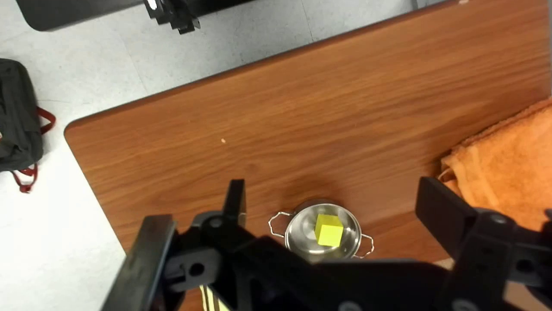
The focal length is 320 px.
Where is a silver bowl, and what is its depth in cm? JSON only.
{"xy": [300, 232], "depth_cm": 44.9}
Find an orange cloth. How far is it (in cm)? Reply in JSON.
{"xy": [513, 164], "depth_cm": 39.3}
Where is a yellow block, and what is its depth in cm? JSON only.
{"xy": [329, 231], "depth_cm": 42.0}
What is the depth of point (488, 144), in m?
0.383
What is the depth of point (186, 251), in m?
0.108
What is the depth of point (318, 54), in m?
0.380
